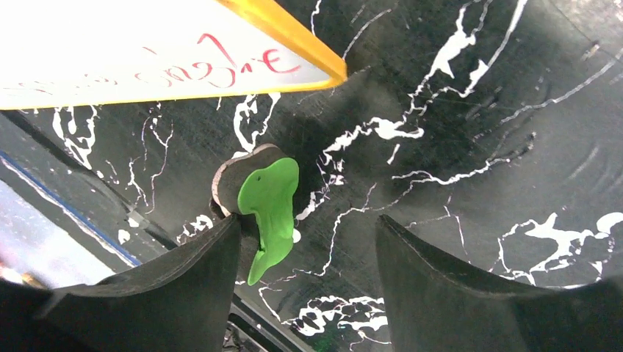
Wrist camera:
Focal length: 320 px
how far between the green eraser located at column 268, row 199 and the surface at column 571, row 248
~13.3 cm
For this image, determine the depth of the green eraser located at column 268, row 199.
About 14.5 cm.
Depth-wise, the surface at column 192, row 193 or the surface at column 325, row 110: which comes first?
The surface at column 325, row 110 is in front.
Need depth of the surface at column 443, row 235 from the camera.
About 15.7 cm from the camera.
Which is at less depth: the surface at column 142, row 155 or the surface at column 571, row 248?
the surface at column 571, row 248
